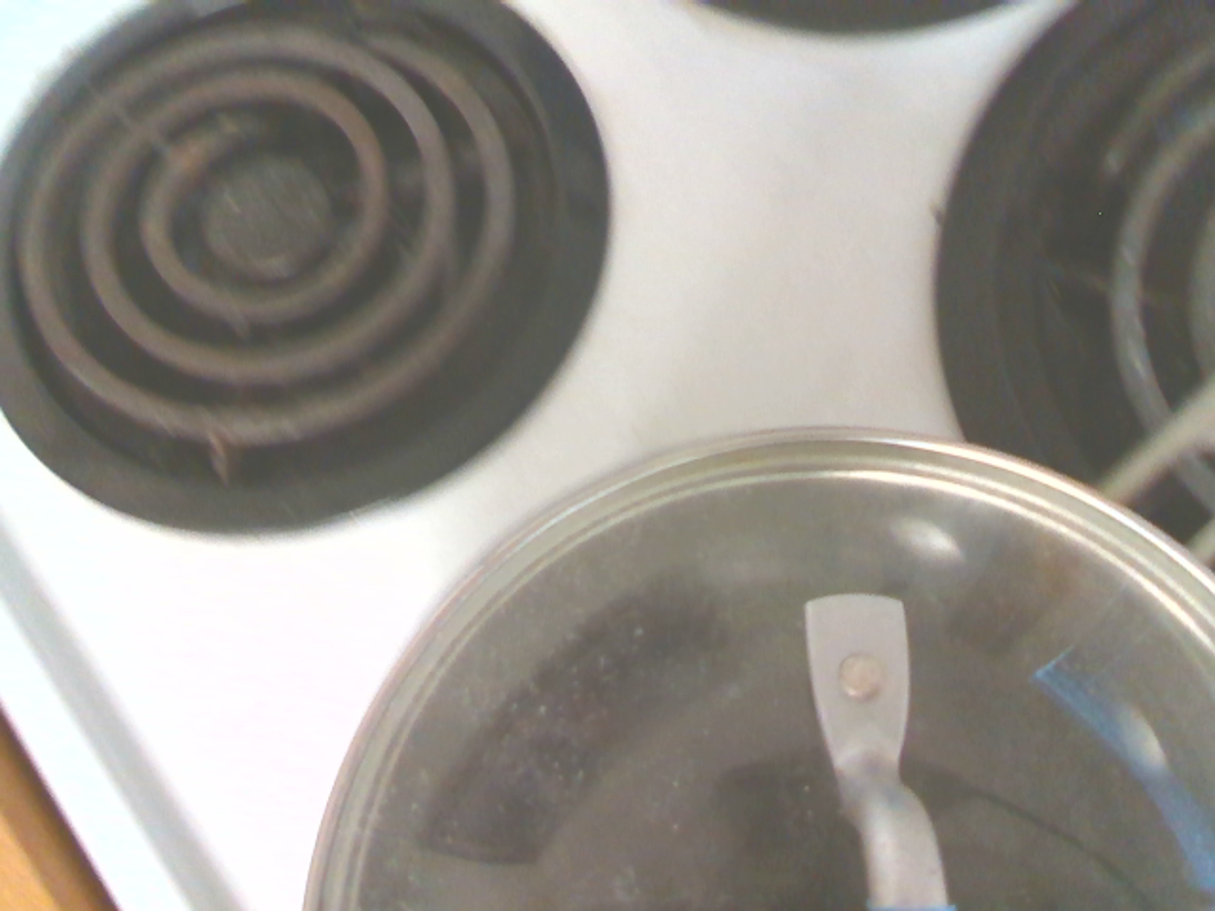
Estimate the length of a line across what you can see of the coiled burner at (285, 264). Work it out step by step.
Physical size: about 16.1 cm
Edges: (16, 268), (599, 260)
Size in pixels = sqrt((599 - 16)^2 + (268 - 260)^2) = 583 px
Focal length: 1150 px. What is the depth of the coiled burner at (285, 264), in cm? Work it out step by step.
Depth = focal length * physical size / size in pixels = 1150 * 16.1 / 583 = 31.8 cm
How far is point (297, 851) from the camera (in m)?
0.28
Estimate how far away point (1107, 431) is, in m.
0.29
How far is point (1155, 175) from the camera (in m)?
0.30
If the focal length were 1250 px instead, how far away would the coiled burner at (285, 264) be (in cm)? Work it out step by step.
Depth = focal length * physical size / size in pixels = 1250 * 16.1 / 583 = 34.5 cm
